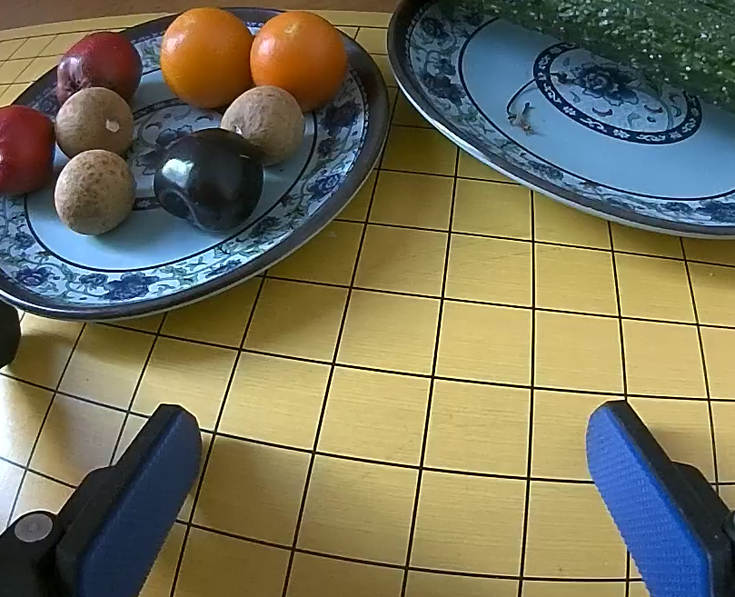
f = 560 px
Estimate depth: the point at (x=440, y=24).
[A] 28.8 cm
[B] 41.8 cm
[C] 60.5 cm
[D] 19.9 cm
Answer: [D]
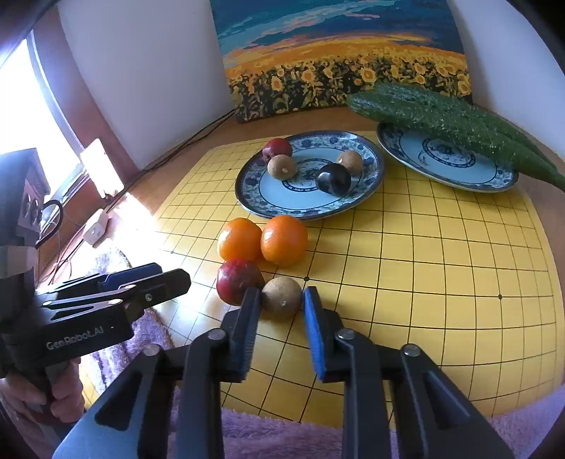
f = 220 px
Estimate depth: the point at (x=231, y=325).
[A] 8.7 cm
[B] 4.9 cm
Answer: [A]
